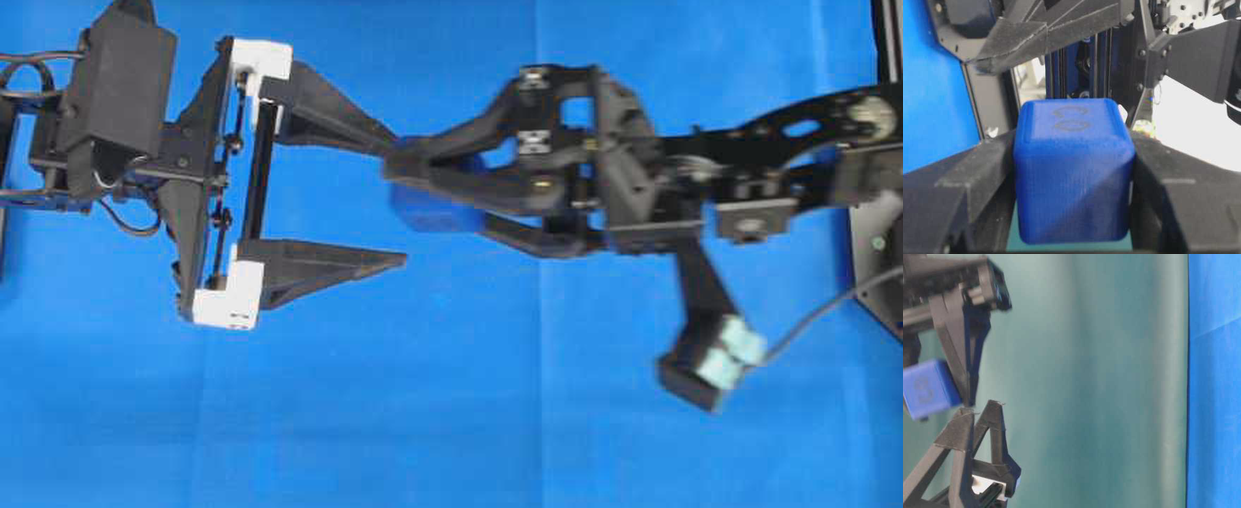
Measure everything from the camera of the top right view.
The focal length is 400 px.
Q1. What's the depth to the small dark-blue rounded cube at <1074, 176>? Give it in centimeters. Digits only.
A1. 11.4

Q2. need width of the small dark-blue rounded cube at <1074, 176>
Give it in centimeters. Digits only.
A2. 3.4

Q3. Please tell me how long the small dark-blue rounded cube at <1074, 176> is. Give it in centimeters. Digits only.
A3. 4.9

